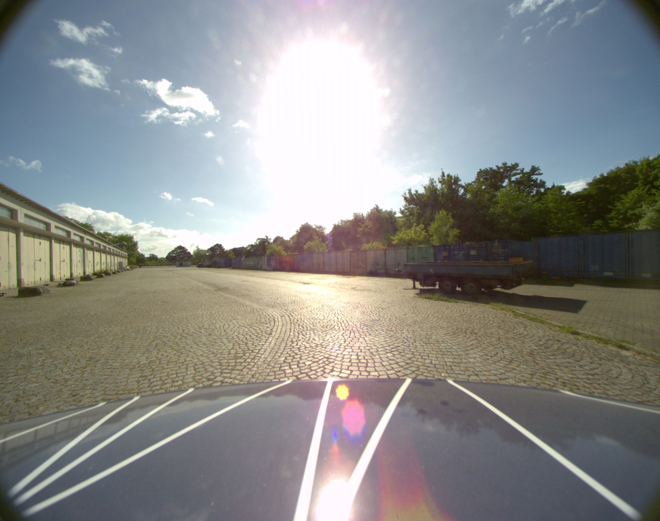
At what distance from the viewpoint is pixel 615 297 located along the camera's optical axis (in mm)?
8940

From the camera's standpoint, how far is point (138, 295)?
12028mm

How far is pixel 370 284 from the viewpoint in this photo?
54.0 ft

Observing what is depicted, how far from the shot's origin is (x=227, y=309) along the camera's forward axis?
826 cm

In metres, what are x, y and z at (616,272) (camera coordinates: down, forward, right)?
(0.45, 11.68, 14.38)

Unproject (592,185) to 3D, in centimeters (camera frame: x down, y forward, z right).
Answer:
(-1501, 4494, 5061)

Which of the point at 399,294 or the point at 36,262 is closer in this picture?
the point at 399,294

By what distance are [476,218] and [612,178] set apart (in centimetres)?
3377

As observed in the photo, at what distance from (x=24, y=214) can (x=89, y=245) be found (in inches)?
683

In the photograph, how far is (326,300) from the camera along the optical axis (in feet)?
32.3

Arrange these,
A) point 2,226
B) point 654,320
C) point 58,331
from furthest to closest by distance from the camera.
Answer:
point 2,226
point 654,320
point 58,331

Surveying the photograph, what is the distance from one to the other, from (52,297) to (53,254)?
12928mm

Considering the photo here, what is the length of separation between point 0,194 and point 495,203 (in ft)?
178

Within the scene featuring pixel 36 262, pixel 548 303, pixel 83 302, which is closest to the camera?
pixel 548 303

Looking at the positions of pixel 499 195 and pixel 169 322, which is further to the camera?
pixel 499 195

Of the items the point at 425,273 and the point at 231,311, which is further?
the point at 425,273

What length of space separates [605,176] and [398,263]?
176 ft

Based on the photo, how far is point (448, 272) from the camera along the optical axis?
10.2m

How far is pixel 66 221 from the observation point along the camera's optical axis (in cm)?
2129

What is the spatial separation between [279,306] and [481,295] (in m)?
8.93

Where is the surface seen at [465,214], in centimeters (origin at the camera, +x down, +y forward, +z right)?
(-778, 3743, 2173)

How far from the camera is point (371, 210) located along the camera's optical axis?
49.0 meters

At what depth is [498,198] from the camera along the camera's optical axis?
3479 cm
